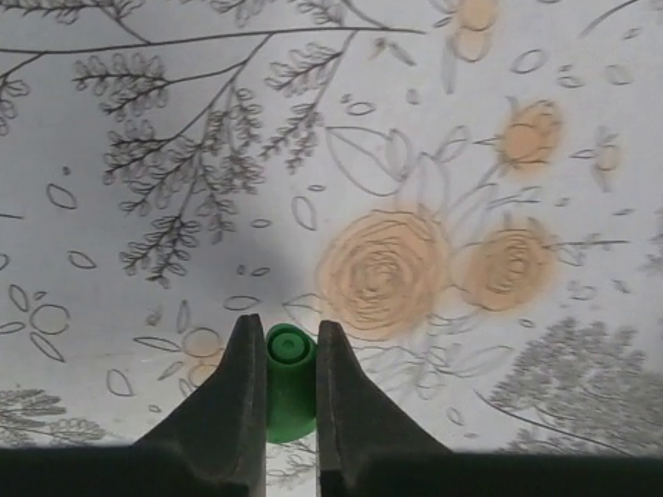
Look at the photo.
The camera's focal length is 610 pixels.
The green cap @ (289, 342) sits 1.3 centimeters from the gripper's fingertips.
